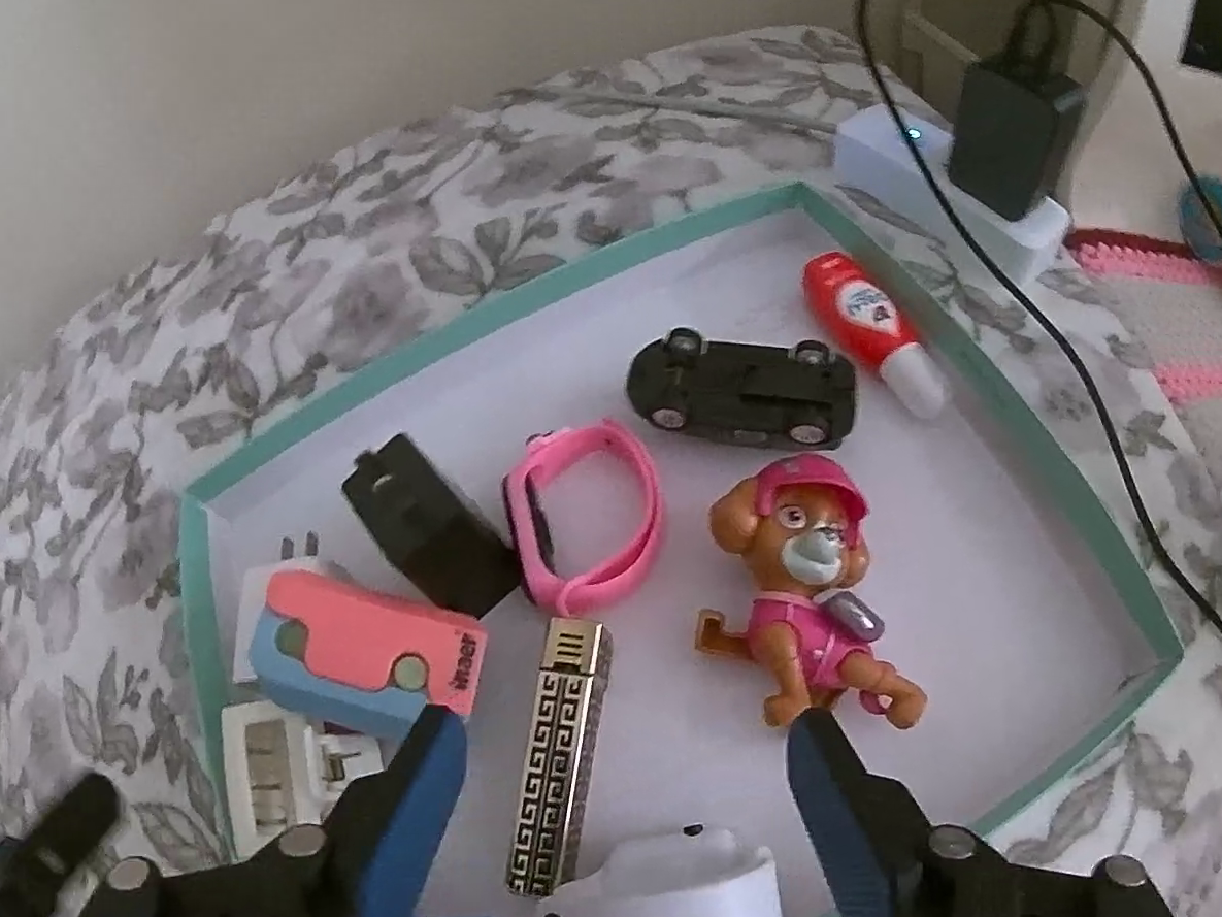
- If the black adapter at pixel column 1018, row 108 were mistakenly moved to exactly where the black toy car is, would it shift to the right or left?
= left
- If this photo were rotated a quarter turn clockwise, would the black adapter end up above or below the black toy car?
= below
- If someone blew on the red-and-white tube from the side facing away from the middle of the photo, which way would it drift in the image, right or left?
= left
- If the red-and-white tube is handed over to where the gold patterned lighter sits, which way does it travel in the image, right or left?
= left
